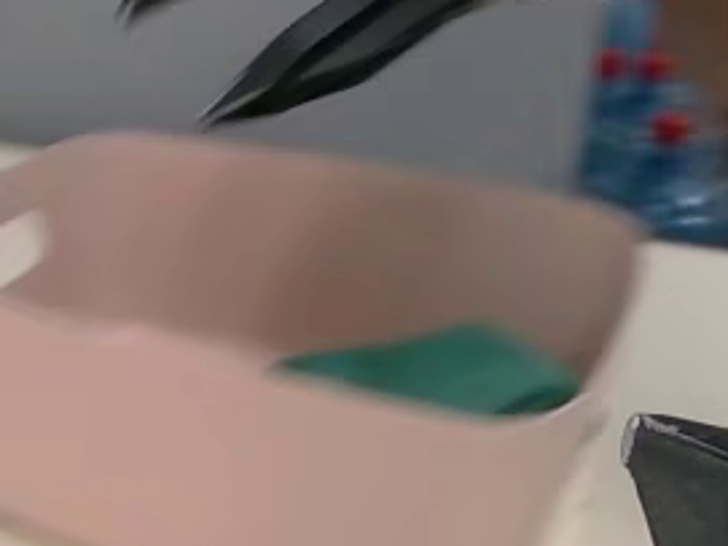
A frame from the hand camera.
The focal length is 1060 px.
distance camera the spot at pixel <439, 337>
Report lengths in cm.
About 39.5 centimetres.
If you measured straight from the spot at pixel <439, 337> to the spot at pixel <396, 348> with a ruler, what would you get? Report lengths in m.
The distance is about 0.016 metres.
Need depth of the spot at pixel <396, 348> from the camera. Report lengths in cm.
Looks like 39.3 centimetres.
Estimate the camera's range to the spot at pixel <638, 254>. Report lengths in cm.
36.1 centimetres.
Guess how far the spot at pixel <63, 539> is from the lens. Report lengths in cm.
Estimated at 33.4 centimetres.
